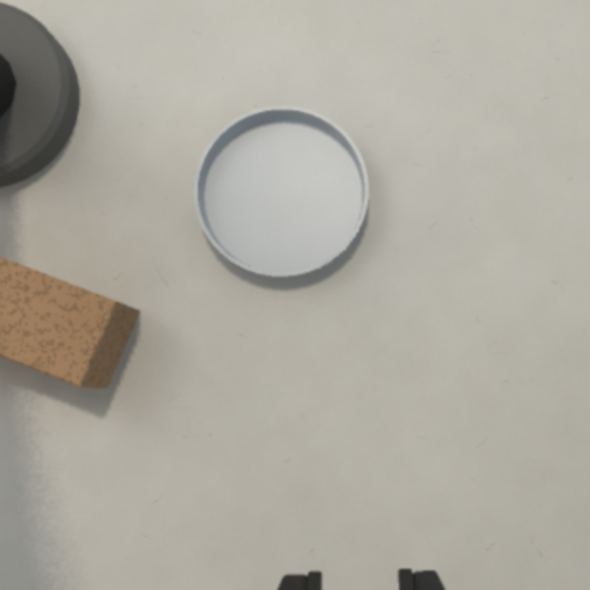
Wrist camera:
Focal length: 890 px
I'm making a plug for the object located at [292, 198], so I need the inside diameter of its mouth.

79 millimetres

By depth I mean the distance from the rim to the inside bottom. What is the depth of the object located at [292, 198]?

12 millimetres

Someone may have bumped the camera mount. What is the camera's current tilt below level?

82°

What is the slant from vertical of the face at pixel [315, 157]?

90°

